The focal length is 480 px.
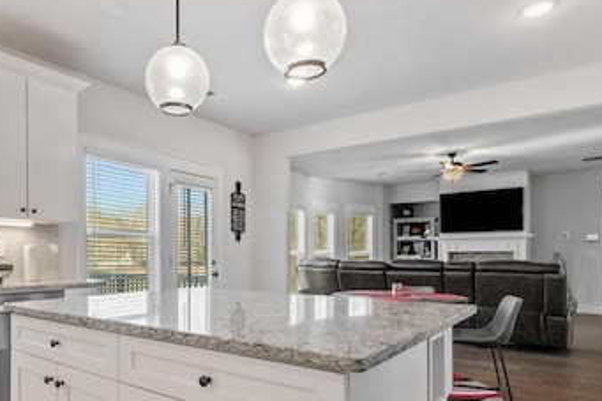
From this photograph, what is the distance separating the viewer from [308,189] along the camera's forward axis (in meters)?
8.90

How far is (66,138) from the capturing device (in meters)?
3.35

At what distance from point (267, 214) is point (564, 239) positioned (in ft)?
20.3

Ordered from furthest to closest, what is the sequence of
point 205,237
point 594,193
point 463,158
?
point 594,193
point 463,158
point 205,237

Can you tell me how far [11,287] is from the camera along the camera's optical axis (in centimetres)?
263

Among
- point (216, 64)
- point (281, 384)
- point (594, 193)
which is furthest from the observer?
point (594, 193)

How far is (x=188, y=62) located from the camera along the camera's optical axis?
204 cm

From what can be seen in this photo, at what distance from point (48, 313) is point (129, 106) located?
10.4ft

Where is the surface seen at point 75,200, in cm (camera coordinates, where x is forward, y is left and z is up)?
(339, 173, 0)

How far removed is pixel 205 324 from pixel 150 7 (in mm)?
2456

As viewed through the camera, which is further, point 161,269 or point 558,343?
point 558,343

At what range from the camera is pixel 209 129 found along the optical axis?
5.46 metres

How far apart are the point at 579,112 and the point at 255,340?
4.50 metres

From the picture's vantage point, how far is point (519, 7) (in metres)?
3.50

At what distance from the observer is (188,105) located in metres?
2.12

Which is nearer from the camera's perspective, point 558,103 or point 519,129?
point 558,103

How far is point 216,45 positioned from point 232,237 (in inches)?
101

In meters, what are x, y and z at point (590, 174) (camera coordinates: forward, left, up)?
(9.55, -4.91, 0.37)

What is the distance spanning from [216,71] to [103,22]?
1.15 metres

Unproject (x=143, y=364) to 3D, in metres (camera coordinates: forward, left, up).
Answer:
(1.31, 0.47, -0.49)

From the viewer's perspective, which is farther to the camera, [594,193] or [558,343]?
[594,193]

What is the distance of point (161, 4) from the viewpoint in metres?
3.05

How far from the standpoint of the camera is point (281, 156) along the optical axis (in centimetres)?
612
